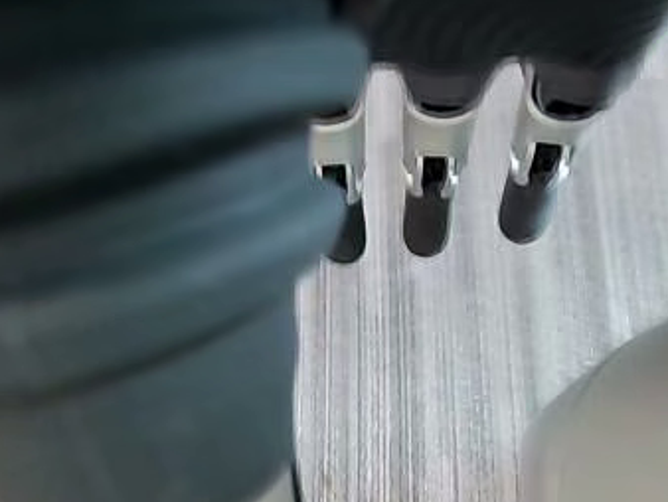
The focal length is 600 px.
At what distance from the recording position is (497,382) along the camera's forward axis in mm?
565

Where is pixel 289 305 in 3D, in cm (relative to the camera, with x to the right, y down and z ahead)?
(-0.5, 0.6, 6.7)

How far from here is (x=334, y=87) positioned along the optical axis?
0.207 feet

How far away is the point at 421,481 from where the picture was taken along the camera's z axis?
58.1 centimetres

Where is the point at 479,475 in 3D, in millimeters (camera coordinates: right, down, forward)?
(141, 218, 556)

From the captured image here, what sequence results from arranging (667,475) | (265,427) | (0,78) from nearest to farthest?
(0,78) < (265,427) < (667,475)

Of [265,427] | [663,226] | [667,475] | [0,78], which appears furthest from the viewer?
[663,226]

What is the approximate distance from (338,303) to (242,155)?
615 millimetres

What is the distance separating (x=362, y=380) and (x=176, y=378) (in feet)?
1.95

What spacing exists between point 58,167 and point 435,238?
0.551 ft

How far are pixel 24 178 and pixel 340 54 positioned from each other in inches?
1.23

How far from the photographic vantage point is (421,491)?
1.900ft

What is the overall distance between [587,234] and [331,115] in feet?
1.62

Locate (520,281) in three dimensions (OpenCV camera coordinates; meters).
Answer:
(0.185, 0.031, 0.576)

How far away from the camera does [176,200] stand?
5.3 cm

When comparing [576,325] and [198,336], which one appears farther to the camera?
[576,325]

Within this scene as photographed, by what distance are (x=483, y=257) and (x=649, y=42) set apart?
0.52 meters

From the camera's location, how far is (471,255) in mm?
605

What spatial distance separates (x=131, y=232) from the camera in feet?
0.17

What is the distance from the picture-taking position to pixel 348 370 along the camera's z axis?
64.3 centimetres

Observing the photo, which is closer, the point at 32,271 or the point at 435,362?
the point at 32,271

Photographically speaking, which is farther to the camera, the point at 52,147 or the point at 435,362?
the point at 435,362

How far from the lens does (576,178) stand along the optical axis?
57.6cm
